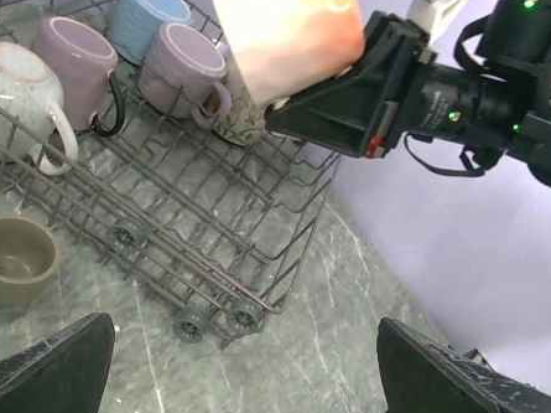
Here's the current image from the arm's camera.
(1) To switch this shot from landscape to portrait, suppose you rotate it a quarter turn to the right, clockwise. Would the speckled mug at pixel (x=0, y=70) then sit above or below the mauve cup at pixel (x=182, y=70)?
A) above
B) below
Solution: A
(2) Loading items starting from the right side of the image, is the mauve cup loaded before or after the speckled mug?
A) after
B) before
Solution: B
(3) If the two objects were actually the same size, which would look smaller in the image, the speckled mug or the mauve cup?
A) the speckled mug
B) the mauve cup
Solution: B
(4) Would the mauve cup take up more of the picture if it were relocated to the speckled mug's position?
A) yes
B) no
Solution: A
